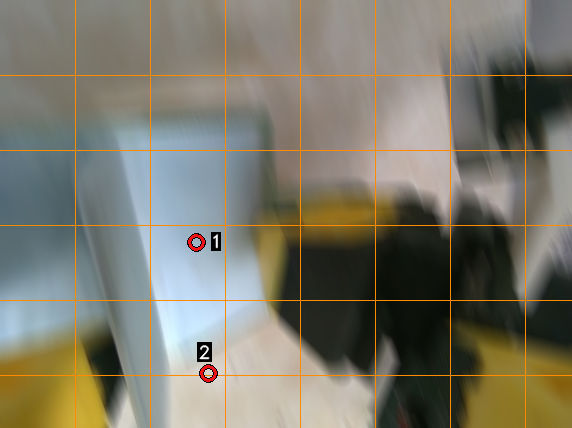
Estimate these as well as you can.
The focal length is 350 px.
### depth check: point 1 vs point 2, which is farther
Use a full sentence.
Between point 1 and point 2, the more distant from the lens is point 2.

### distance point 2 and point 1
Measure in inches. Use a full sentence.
The estimated distance from point 1 to point 2 is 2.8 in.

